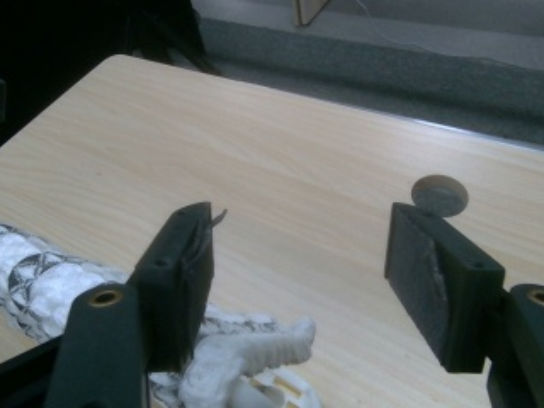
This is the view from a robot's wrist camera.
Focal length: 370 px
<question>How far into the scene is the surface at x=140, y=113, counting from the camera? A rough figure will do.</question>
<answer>50 centimetres</answer>
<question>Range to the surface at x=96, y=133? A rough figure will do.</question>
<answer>49 centimetres</answer>
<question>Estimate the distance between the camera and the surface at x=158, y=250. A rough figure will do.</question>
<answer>8 centimetres</answer>
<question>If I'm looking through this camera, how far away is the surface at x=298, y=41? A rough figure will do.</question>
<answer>163 centimetres</answer>
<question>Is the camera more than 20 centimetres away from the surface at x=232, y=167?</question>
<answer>Yes</answer>
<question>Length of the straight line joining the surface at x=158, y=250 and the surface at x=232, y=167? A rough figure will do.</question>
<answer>34 centimetres</answer>
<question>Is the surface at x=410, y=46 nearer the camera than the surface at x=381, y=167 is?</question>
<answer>No</answer>
